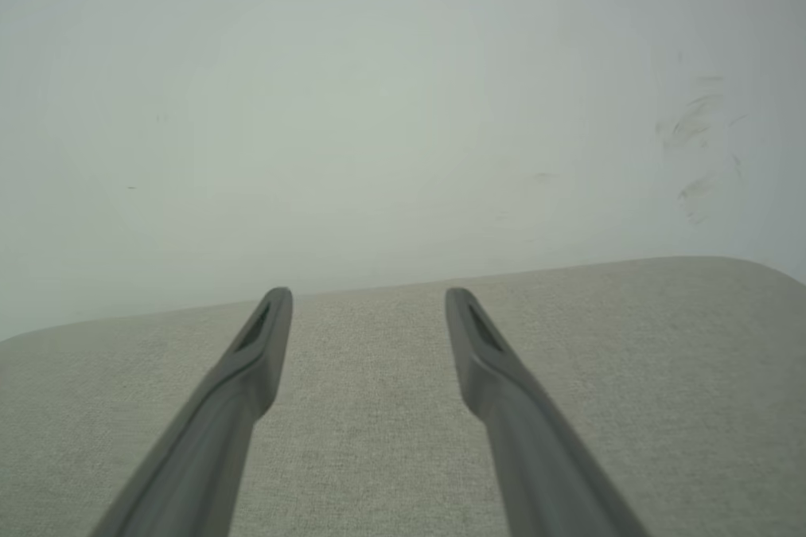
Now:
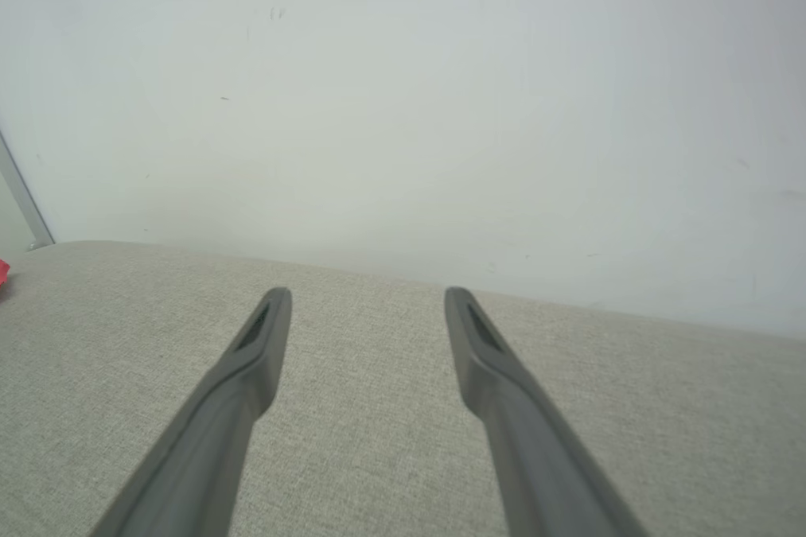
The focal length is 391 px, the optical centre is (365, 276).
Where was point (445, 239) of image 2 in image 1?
[334, 260]
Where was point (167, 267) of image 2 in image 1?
[111, 332]
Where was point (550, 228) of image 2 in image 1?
[404, 234]
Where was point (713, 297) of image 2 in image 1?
[525, 256]
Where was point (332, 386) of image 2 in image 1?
hidden
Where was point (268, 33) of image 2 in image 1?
[158, 133]
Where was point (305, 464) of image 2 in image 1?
hidden
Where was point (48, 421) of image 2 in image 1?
[51, 447]
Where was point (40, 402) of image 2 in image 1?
[39, 439]
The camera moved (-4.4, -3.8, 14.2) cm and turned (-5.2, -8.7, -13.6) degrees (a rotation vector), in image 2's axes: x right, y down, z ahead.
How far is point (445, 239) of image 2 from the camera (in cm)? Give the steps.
In image 1: (334, 260)
Lens distortion: small
Without the rotation = (334, 260) rotated by (5.2, 8.7, 13.6) degrees = (402, 225)
Disparity in x = 402 − 445 = -43 px
Pixels from centre = 402 − 365 = 37 px
Depth = (focal length × move right − pixels from centre × move ahead) / disparity = (391 × (-4.4) − 37 × 14.2) / (-43) = (-1720.4 − 525.4) / (-43) = -2245.8 / (-43) = 52.2 cm
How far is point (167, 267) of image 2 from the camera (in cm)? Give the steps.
In image 1: (111, 332)
Lens distortion: small
Without the rotation = (111, 332) rotated by (5.2, 8.7, 13.6) degrees = (187, 244)
Disparity in y = 244 − 267 = -23 px
Pixels from centre = 244 − 276 = -32 px
Depth = (focal length × move down − pixels from centre × move ahead) / disparity = (391 × (-3.8) − (-32) × 14.2) / (-23) = (-1485.8 − (-454.4)) / (-23) = -1031.4 / (-23) = 44.8 cm
